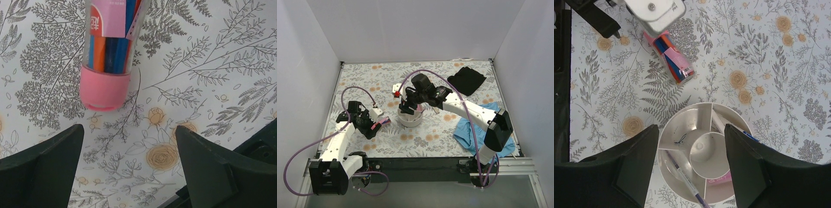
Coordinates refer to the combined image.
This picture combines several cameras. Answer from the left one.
Is the point at [204, 14] more distant from the camera than 10 cm?
Answer: yes
Tell me which of the floral table near [212, 75] and the point at [235, 200] is more distant from the lens.
Answer: The floral table near [212, 75] is deeper.
Is the pink-capped pen case near [109, 41] set back farther from the camera than the point at [255, 177]?
Answer: yes
Between the pink-capped pen case near [109, 41] and the point at [142, 123], what's the distance?
Answer: Best guess: 10.1 cm.
What's the camera depth reading for the point at [160, 94]?
Answer: The camera is 19.8 cm from the point at [160, 94].
30 cm — is the point at [69, 106] closer than that to the camera?
Answer: yes
